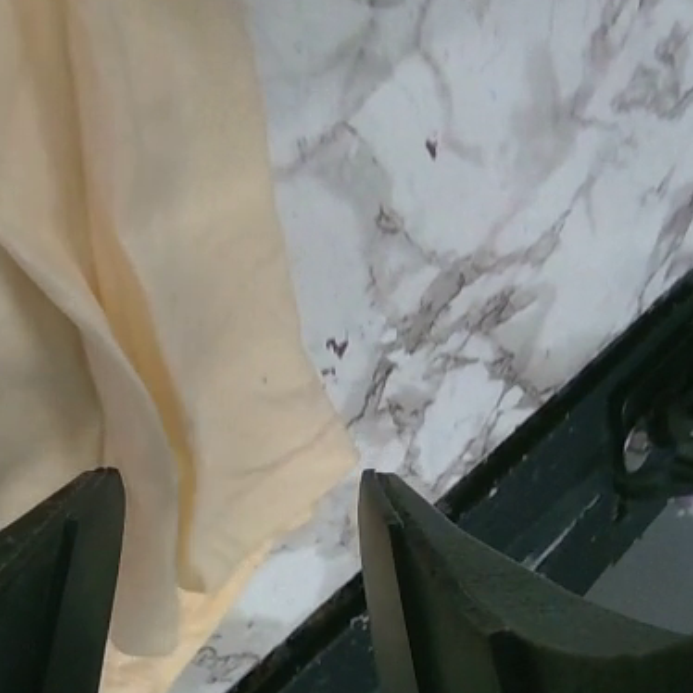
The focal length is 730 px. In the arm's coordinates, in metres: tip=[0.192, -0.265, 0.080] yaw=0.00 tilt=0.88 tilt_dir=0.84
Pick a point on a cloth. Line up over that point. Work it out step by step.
Cloth: at (47, 108)
Where the gripper would land: (162, 449)
Error right in the image ≈ -0.019 m
Error up in the image ≈ 0.076 m
Image right, in the arm's axes = (cos(yaw), sin(yaw)) = (cos(0.00), sin(0.00)) = (1.000, 0.000)
Image up, in the arm's axes = (-sin(yaw), cos(yaw)) = (0.000, 1.000)
Move = error right × image right + error up × image up = -0.019 × (1.000, 0.000) + 0.076 × (0.000, 1.000) = (-0.019, 0.076) m
Goal = tip + move = (0.192, -0.265) + (-0.019, 0.076) = (0.173, -0.189) m
Length of the move = √((-0.019)² + 0.076²) = 0.078 m
Lined up to begin with (within 0.02 m)? 0.078 ≥ 0.02, so no
